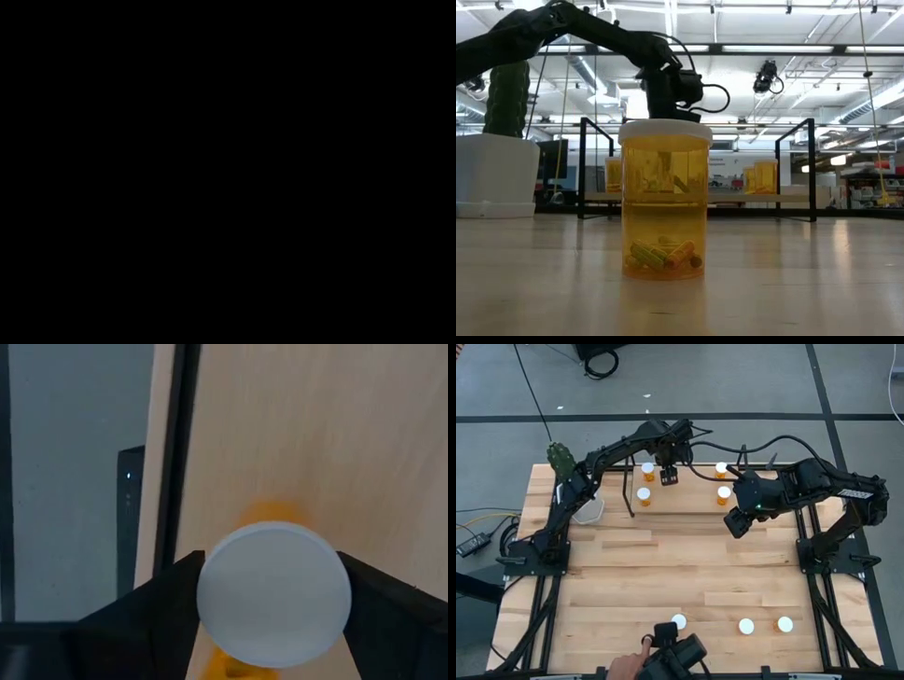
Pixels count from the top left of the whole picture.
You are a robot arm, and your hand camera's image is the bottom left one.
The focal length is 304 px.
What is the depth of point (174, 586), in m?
0.076
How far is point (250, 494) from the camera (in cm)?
15.8
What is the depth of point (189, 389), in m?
0.153
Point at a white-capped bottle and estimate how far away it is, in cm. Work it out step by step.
Position in the image: (275, 595)
Edges: (197, 589), (350, 589)
Span in the image = 350 - 197 = 153 px
True span ~ 4.2 cm
Depth = focal length * true span / span in the image = 304 * 4.2 / 153 = 8.3 cm
